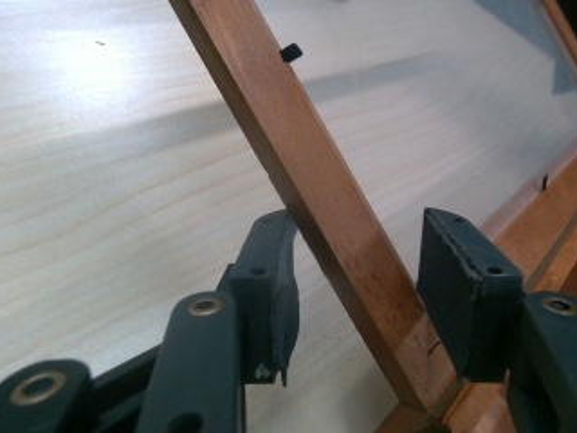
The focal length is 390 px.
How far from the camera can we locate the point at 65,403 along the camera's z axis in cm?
5.3

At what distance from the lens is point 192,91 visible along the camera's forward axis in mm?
216

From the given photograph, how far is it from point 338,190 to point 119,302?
90mm

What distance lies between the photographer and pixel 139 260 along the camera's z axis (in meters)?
0.150

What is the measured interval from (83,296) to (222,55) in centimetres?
9.6

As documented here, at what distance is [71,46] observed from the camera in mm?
209

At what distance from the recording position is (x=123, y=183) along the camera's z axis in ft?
0.551

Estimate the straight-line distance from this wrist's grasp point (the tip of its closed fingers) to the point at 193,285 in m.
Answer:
0.069

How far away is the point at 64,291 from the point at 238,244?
0.064 meters

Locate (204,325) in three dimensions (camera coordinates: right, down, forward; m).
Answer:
(-0.013, 0.018, 0.065)

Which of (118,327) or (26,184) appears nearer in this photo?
(118,327)

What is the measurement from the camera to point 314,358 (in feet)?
0.481

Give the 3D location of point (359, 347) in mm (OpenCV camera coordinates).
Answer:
(29, 52, 154)

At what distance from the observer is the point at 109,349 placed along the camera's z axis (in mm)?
129

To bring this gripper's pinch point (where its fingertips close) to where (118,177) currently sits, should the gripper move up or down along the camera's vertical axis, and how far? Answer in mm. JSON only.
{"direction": "up", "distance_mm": 23}

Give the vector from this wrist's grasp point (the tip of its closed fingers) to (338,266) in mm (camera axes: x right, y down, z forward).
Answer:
(-8, 5, -22)

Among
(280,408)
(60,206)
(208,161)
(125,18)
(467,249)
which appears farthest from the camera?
(125,18)

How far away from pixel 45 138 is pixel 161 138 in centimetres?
4.6

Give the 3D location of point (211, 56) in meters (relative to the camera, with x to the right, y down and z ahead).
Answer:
(-0.017, -0.037, 0.092)

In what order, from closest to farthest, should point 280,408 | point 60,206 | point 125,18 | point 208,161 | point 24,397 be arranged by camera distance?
point 24,397 → point 280,408 → point 60,206 → point 208,161 → point 125,18

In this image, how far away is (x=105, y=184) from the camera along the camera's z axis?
16.5 centimetres

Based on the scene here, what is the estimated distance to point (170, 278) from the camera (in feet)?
0.489

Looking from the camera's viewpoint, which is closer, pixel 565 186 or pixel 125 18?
pixel 565 186

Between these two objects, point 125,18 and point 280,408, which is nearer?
point 280,408

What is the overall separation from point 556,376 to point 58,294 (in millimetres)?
141

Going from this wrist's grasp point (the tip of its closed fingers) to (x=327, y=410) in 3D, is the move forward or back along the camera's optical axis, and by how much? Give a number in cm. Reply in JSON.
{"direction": "forward", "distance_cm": 2.5}

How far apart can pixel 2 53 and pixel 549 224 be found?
258 mm
